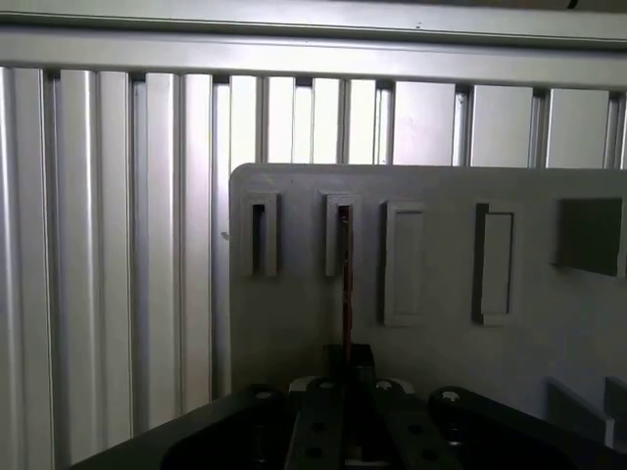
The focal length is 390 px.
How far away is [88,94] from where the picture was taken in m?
0.18

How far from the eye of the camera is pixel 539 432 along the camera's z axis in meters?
0.09

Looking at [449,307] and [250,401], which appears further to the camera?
[449,307]

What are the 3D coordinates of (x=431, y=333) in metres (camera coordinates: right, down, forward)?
(0.058, 0.046, 0.190)

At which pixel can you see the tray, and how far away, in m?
(295, 313), 0.186 m

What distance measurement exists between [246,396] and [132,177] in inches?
5.06

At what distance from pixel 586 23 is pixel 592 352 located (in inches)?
6.50

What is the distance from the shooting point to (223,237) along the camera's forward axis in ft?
0.62

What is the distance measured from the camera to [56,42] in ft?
0.59

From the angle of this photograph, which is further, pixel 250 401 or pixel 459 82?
pixel 459 82

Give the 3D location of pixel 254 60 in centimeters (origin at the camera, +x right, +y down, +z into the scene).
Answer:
(-2.9, -8.5, 18.4)

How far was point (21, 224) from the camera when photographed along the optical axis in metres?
0.18

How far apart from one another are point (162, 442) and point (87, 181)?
0.14 meters

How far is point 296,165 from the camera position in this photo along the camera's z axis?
0.591 ft

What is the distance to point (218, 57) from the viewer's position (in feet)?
0.60

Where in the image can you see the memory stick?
(345, 275)

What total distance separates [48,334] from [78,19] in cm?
15.2

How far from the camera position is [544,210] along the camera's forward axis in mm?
187

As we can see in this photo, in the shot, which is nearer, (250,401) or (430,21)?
(250,401)
